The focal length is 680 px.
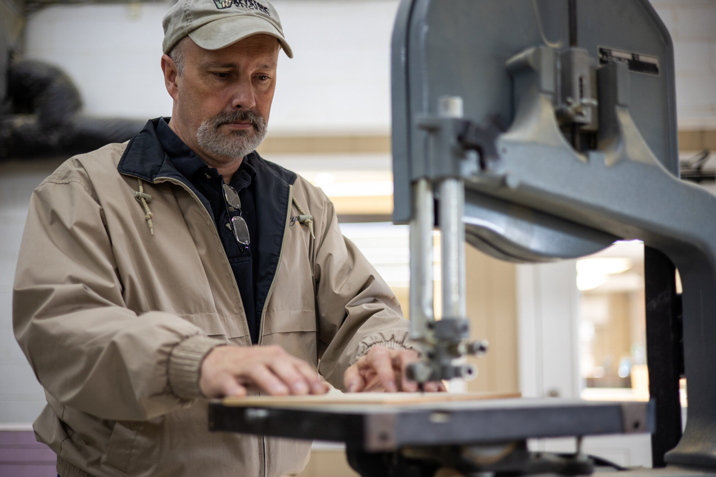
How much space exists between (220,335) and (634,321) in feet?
41.8

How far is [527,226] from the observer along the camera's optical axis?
3.34ft

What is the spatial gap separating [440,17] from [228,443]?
0.89 meters

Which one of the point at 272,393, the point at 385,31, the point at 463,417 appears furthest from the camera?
the point at 385,31

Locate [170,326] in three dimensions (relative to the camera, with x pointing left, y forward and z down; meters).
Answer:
(0.28, 1.00, 0.13)

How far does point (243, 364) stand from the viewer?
914mm

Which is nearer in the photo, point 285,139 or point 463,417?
point 463,417

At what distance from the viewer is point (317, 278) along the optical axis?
5.44 ft

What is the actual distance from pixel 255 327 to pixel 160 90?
8.52 ft

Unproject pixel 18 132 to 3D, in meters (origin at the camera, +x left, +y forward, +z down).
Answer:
(1.76, 3.54, -0.55)

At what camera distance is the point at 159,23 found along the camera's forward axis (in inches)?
147

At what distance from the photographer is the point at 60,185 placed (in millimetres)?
1328

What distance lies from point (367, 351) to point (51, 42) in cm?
320

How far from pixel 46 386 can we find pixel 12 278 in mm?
2782

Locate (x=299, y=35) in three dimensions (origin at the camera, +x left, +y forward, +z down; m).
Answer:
(0.31, 3.68, -1.09)

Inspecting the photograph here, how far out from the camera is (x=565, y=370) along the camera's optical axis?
3791 millimetres

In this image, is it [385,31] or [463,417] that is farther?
[385,31]

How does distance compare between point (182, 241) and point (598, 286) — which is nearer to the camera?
point (182, 241)

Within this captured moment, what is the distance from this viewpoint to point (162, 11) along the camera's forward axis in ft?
12.3

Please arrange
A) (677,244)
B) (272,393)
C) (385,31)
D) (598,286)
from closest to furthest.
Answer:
(272,393) → (677,244) → (385,31) → (598,286)

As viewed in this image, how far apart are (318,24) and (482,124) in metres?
2.91

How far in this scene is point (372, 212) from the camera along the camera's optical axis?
4.28 meters

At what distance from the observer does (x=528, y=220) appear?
3.34 ft
